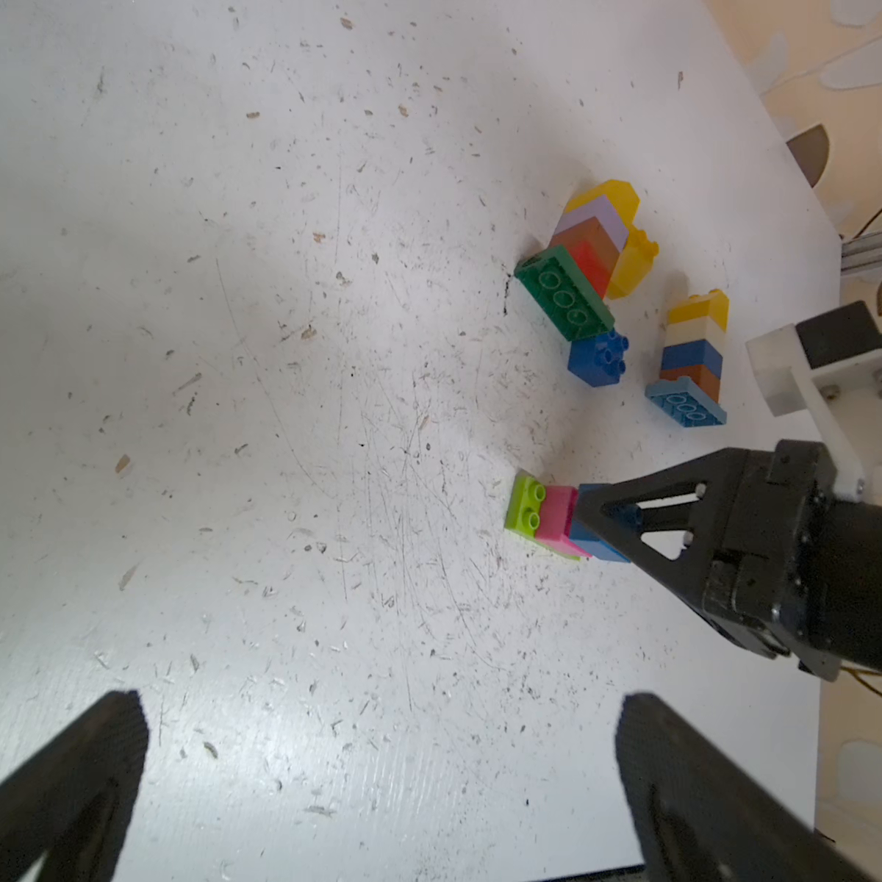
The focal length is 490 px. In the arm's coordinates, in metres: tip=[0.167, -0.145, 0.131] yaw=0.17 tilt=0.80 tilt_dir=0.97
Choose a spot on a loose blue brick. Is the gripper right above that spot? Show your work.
Loose blue brick: pixel (597, 357)
Spot straight below the gripper: (201, 600)
Offset right in the picture ≈ 0.237 m
Offset up in the picture ≈ 0.118 m
Picture right, in the arm's axes = (cos(yaw), sin(yaw)) = (cos(0.17), sin(0.17)) = (0.986, 0.169)
Picture up, in the arm's axes = (-sin(yaw), cos(yaw)) = (-0.169, 0.986)
Move = offset right × picture right + offset up × picture up = 0.237 × (0.986, 0.169) + 0.118 × (-0.169, 0.986) = (0.214, 0.156) m
Target = tip + move = (0.167, -0.145) + (0.214, 0.156) = (0.381, 0.011) m
Distance to move = √(0.214² + 0.156²) = 0.265 m
Lined up (within 0.02 m)? 0.265 ≥ 0.02, so no
